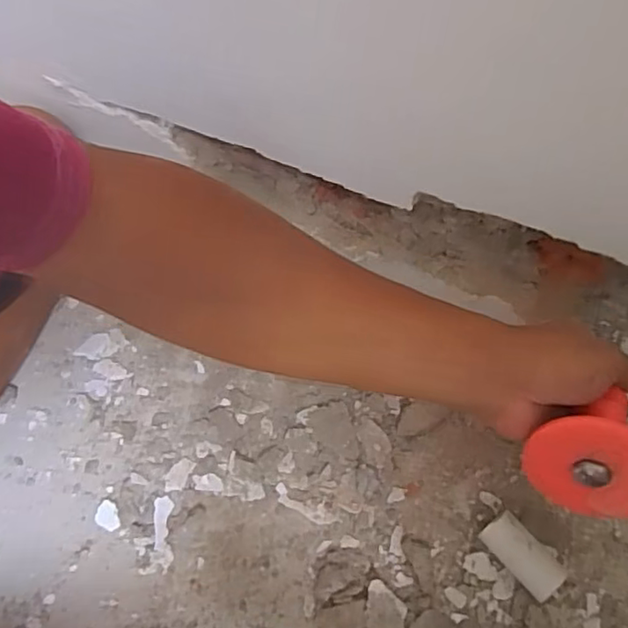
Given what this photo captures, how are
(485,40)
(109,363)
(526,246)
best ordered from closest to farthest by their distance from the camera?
(485,40)
(526,246)
(109,363)

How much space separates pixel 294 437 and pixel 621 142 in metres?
0.341

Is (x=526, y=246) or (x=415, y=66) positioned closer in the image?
(x=415, y=66)

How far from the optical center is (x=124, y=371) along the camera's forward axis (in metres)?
0.551

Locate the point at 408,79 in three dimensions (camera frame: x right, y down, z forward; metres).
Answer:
(0.069, -0.166, 0.437)

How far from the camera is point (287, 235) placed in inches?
12.79

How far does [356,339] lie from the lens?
1.061 feet

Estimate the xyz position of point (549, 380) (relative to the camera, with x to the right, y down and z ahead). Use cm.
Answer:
(13.6, 3.9, 34.4)

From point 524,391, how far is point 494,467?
0.181 m

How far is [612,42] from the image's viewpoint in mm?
389

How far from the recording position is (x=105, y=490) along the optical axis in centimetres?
50.0

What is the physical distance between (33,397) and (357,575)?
12.45 inches

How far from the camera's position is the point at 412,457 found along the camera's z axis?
0.511m

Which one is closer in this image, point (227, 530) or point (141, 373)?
point (227, 530)

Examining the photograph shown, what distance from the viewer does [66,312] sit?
581 millimetres

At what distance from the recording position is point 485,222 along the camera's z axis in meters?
0.488

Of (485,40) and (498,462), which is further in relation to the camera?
(498,462)

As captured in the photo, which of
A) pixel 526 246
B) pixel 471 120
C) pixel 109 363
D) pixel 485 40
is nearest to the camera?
pixel 485 40

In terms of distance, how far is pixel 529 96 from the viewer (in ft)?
1.415

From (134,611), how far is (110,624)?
0.018 m

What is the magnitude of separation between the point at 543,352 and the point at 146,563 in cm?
33.7

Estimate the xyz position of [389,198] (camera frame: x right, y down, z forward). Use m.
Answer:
(0.062, -0.092, 0.492)

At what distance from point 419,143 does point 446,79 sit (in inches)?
2.00
